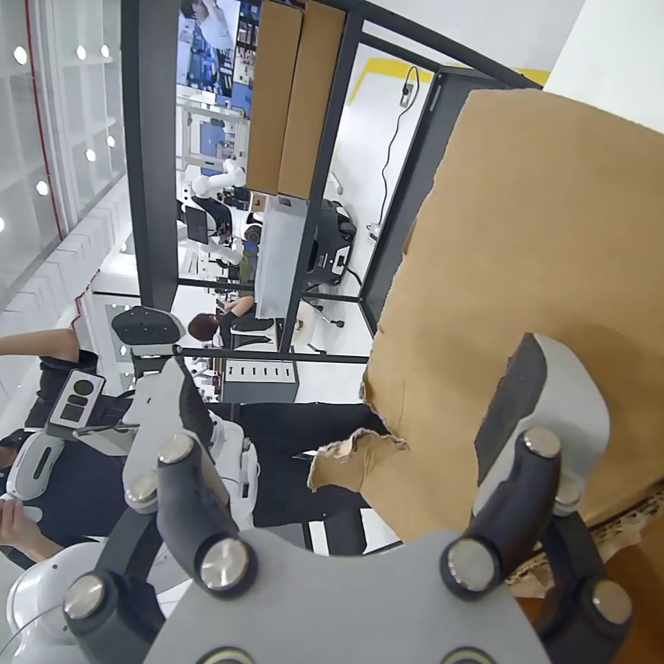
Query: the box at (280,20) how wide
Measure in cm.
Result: 6.1
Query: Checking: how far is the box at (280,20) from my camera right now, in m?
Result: 0.479
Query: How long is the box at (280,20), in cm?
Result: 29.6
